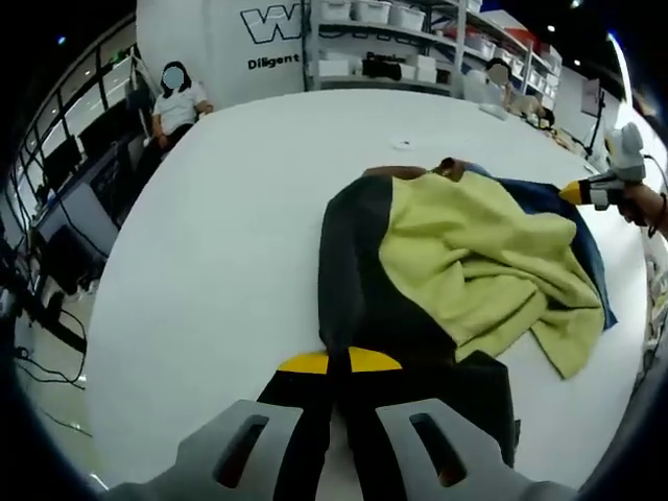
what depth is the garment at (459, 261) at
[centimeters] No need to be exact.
15 centimeters
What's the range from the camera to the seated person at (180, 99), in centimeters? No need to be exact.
109 centimeters
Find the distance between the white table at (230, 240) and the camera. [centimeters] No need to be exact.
19 centimeters
